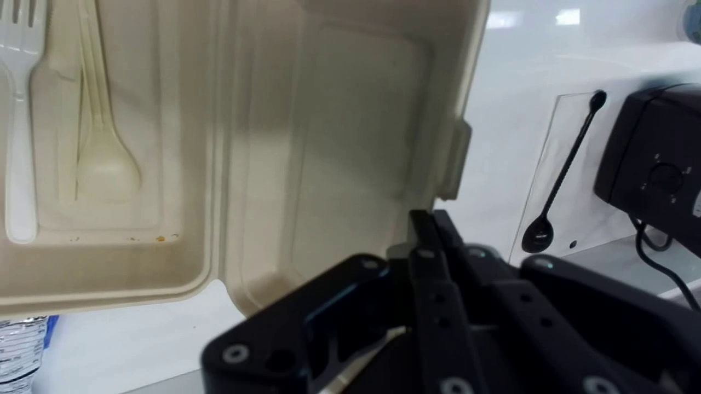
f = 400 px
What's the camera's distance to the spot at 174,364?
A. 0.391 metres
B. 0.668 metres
A. 0.391 metres

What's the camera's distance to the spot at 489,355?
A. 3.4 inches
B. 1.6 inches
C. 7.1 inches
A. 3.4 inches

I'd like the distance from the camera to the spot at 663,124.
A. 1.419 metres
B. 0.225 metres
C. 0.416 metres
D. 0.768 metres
C. 0.416 metres

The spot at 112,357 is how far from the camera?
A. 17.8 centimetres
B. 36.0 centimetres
B. 36.0 centimetres

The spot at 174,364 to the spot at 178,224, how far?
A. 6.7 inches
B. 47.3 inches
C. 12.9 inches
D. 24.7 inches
A. 6.7 inches

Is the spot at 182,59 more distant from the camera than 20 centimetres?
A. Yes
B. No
A. Yes

